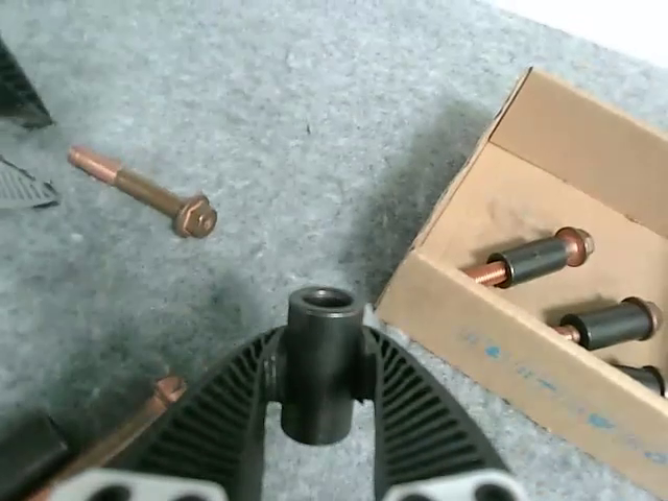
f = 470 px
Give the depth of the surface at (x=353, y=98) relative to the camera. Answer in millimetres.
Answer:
278 mm
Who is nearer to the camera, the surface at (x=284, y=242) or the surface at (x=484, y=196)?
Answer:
the surface at (x=284, y=242)
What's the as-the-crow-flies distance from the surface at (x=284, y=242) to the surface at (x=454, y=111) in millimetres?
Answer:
149 mm
